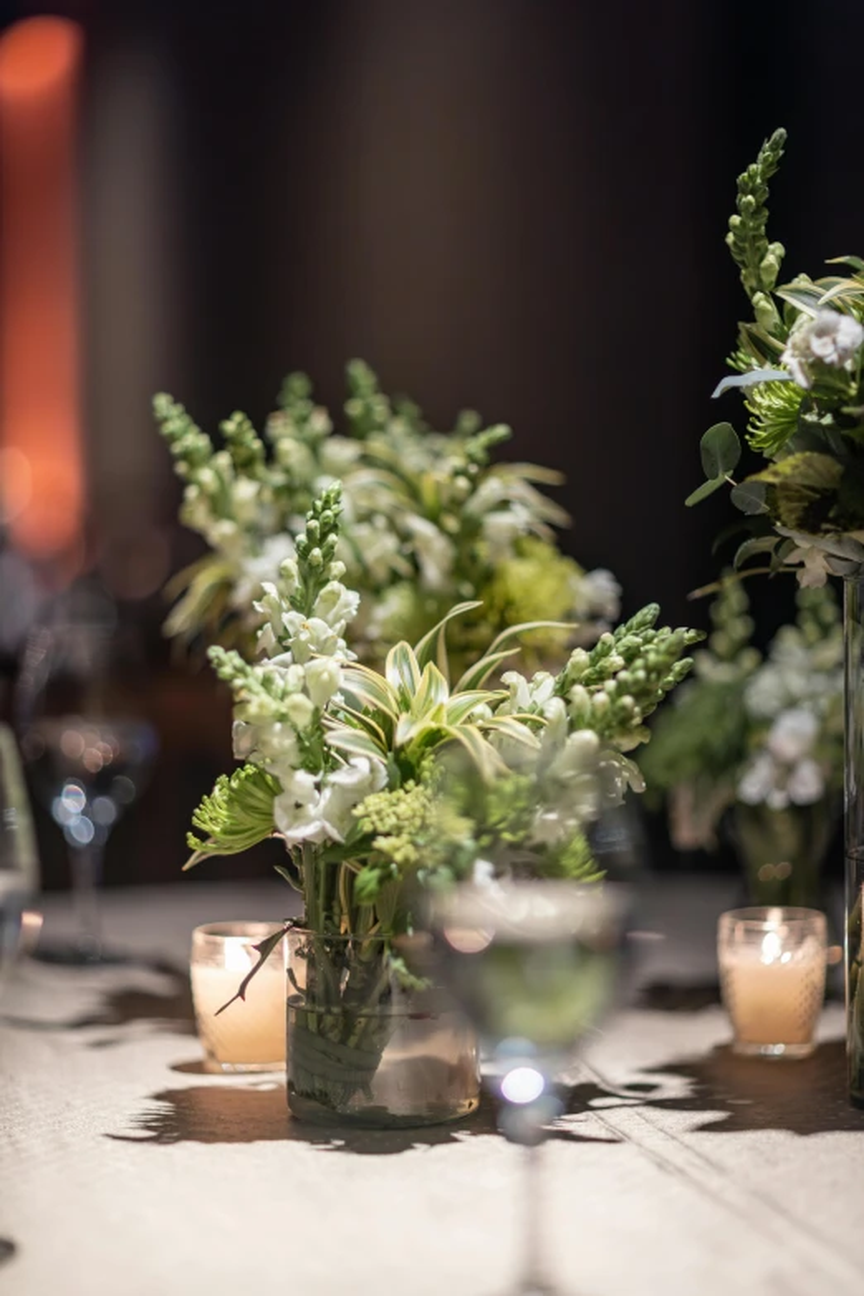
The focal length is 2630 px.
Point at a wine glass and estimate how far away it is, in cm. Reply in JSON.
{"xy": [85, 740], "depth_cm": 167.9}
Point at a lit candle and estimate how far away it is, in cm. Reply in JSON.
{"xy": [247, 1015], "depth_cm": 135.1}
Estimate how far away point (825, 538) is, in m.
1.252
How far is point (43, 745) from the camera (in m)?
1.665
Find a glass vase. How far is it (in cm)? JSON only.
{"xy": [373, 1038], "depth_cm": 122.2}
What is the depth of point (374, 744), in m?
1.233
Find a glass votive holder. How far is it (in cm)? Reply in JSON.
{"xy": [773, 979], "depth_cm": 139.0}
